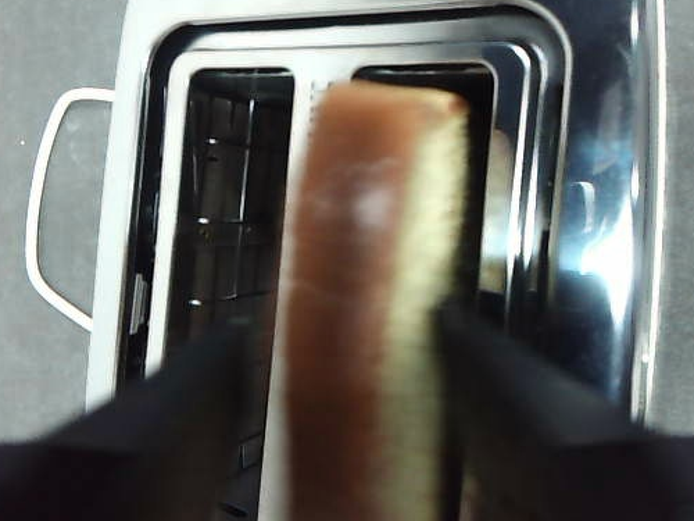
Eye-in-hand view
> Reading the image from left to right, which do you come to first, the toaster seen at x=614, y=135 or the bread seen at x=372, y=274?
the bread
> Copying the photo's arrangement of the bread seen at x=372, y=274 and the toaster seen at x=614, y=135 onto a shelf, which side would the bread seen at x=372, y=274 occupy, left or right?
left
